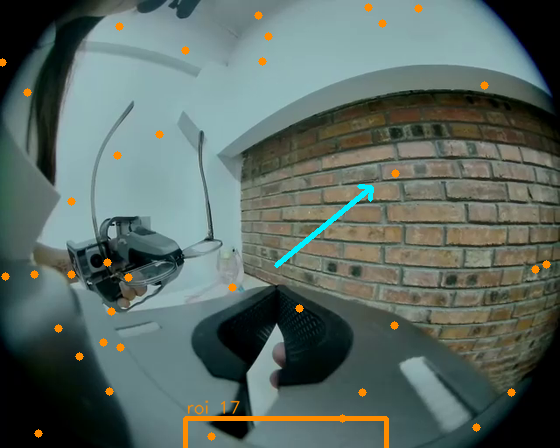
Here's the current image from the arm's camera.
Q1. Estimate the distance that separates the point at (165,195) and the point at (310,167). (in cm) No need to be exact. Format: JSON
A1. {"result_cm": 69}

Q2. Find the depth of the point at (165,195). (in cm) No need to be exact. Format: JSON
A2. {"result_cm": 53}

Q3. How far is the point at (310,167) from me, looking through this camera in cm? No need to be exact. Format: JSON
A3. {"result_cm": 47}

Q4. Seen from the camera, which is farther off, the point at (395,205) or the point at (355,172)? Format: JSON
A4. {"result": "point at (355,172)"}

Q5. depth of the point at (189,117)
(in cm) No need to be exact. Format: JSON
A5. {"result_cm": 50}

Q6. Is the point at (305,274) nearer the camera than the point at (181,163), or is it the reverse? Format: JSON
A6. {"result": "point at (305,274)"}

